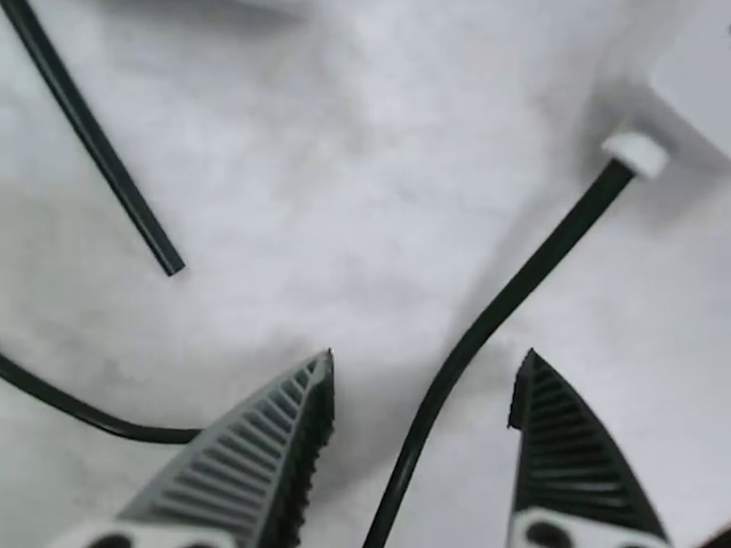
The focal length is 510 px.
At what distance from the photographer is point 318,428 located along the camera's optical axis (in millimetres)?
111

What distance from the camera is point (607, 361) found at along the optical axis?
4.93 inches

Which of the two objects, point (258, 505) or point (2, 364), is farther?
point (2, 364)

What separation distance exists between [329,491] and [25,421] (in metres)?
0.089

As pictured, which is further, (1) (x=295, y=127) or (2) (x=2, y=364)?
(2) (x=2, y=364)

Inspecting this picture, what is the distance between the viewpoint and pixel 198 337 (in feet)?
0.438

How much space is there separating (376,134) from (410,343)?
5.1 cm

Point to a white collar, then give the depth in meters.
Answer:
(634, 152), 0.100 meters

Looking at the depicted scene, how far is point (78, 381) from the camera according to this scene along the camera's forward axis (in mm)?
141

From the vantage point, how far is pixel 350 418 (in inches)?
5.41

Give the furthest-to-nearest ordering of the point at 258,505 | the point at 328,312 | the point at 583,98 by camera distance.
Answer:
the point at 328,312
the point at 583,98
the point at 258,505

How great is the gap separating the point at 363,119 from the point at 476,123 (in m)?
0.024

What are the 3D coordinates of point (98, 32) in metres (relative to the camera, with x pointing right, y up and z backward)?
(-0.057, 0.052, -0.111)

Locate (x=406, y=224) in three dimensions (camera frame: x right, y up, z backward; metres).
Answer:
(0.009, 0.012, -0.119)

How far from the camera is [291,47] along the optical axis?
4.26 inches

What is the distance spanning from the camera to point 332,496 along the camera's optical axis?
14.6 centimetres

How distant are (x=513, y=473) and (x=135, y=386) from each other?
10.4 cm

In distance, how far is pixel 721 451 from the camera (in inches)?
5.14
